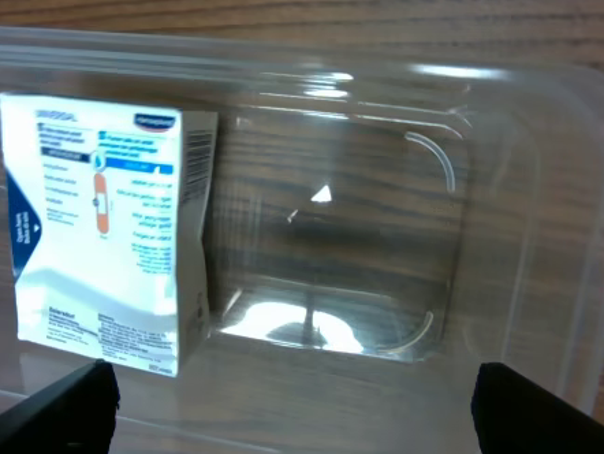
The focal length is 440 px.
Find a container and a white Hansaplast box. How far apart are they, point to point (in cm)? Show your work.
Container: at (427, 185), depth ≈ 19.0 cm
White Hansaplast box: at (108, 163), depth ≈ 16.5 cm
Offset across the image ≈ 12.7 cm
Depth offset = 19.0 - 16.5 = 2.5 cm
Straight-line distance = √(offset across the image² + depth offset²) = √(12.7² + 2.5²) = 12.9 cm
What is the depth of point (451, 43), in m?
0.177
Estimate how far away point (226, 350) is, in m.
0.223
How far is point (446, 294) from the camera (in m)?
0.197
